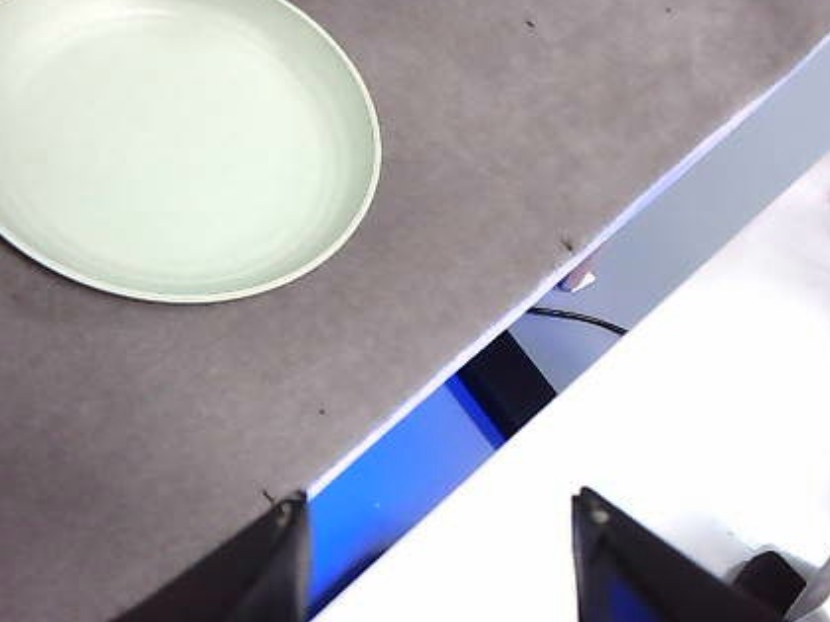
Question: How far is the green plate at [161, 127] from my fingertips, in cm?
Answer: 36.5 centimetres

